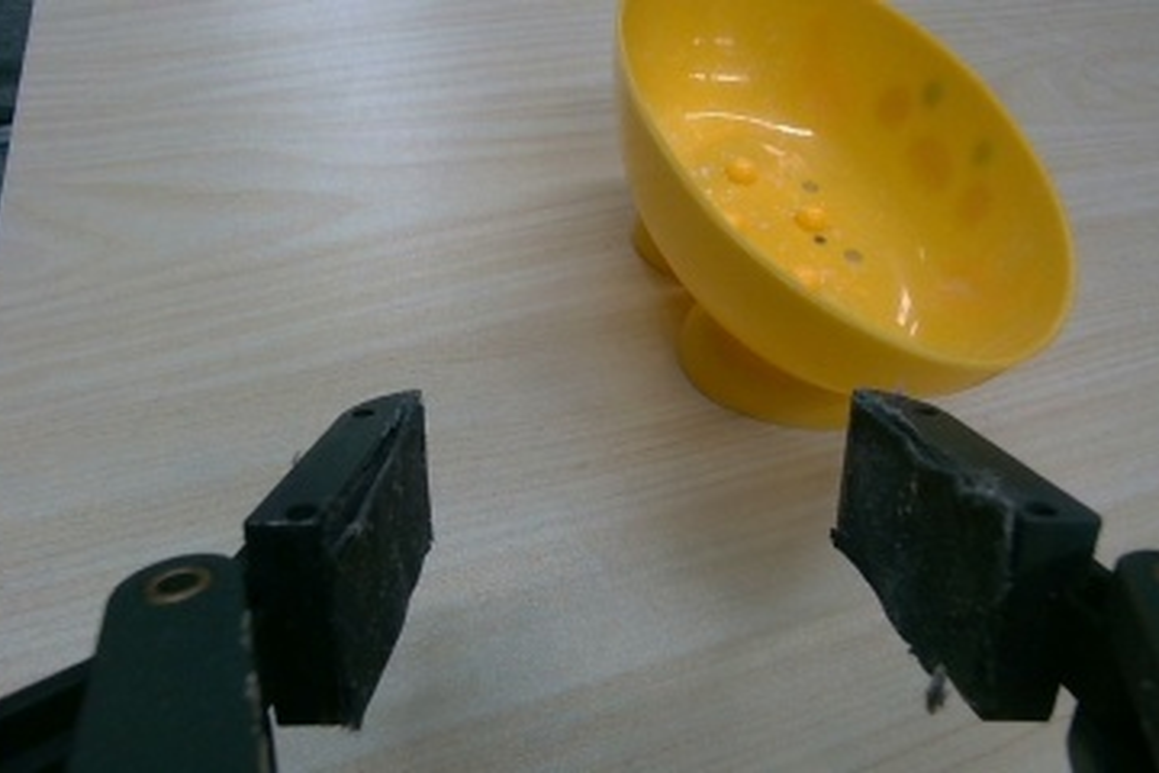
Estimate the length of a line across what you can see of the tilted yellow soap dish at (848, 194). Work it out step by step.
Real size ≈ 7.8 cm
Edge pixels: (636, 225), (1046, 175)
Size in pixels = sqrt((1046 - 636)^2 + (225 - 175)^2) = 413 px
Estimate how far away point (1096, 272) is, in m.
0.208
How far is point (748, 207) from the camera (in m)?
0.163
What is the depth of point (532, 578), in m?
0.135
